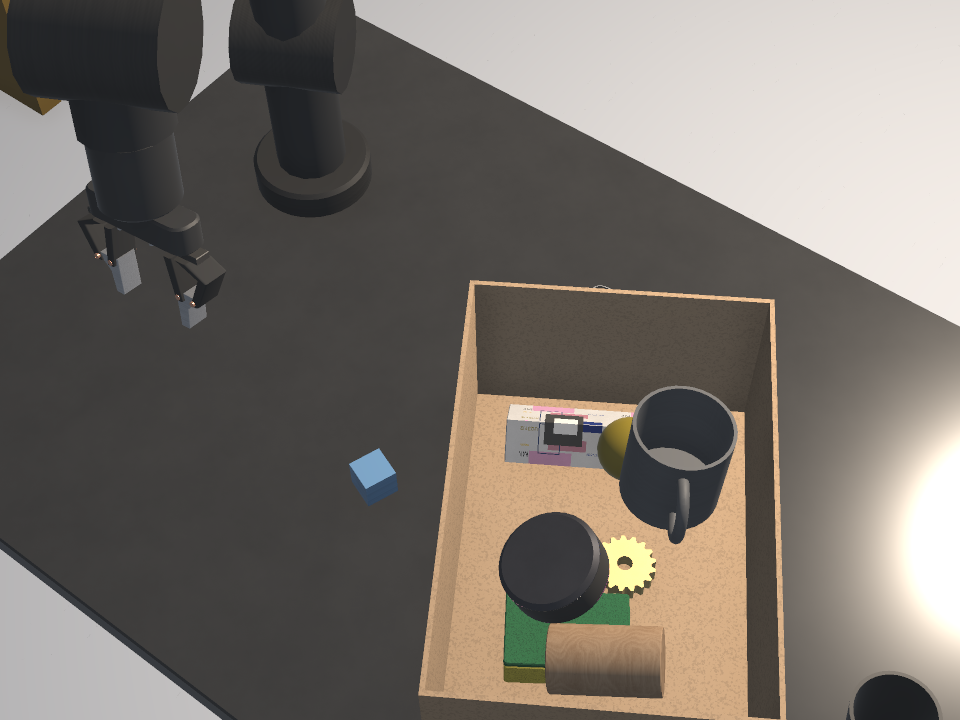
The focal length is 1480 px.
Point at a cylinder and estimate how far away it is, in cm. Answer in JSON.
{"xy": [605, 660], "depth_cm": 114.4}
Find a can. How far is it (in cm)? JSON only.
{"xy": [554, 567], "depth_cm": 116.9}
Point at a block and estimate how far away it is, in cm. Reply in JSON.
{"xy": [373, 477], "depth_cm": 132.4}
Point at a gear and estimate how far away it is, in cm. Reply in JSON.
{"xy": [637, 565], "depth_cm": 128.4}
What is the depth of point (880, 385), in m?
1.41
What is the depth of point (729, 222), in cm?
153.3
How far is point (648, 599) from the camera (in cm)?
128.0
